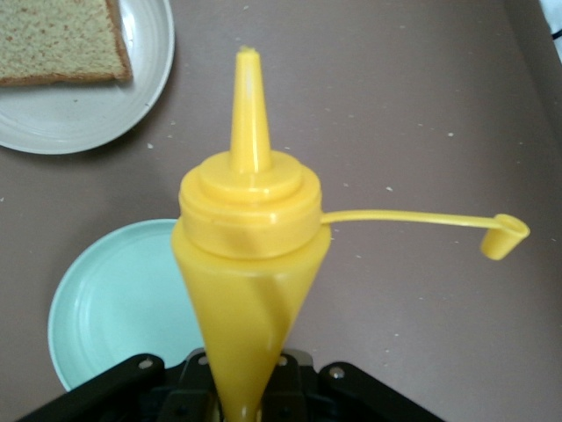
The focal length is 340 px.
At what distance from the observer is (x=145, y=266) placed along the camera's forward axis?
0.311 metres

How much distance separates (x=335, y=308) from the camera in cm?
34.9

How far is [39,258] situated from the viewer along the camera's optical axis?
30.3cm

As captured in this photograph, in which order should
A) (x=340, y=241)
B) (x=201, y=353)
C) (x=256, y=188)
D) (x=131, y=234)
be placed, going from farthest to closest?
(x=340, y=241)
(x=131, y=234)
(x=201, y=353)
(x=256, y=188)

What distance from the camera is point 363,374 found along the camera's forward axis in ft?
0.360

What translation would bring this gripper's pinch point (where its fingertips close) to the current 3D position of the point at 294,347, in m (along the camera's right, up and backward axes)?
(0.022, -0.078, -0.182)

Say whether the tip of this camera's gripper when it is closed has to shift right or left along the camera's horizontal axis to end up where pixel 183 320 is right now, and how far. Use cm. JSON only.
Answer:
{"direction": "left", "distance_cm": 8.4}

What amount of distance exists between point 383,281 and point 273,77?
9.18 inches

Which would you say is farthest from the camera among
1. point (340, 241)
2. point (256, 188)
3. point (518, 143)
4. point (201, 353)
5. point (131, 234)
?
point (518, 143)

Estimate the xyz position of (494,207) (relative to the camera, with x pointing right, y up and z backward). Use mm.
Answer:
(231, 5, -368)

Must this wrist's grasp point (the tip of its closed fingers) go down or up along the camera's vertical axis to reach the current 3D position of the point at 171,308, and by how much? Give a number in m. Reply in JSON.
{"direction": "down", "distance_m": 0.030}

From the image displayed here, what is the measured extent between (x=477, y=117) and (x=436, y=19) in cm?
10.8

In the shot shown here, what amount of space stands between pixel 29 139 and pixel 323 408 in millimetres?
313

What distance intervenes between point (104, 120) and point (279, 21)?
18.5cm

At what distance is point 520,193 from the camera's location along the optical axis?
371 millimetres

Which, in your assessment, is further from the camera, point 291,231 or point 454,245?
point 454,245

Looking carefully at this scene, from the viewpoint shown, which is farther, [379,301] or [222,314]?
[379,301]

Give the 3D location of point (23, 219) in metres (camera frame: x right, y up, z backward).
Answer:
(-0.231, -0.006, -0.299)

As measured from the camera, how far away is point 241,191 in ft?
0.250

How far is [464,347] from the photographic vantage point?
1.229 feet

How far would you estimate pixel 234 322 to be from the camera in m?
0.086

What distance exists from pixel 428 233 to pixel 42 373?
399 mm

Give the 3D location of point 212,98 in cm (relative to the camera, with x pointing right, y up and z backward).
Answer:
(-6.6, 10.6, -31.7)

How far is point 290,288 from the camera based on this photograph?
0.086 m

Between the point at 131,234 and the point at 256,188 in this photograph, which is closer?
the point at 256,188

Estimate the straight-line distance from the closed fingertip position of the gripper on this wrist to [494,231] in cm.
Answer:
13.2

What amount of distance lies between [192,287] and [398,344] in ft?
1.108
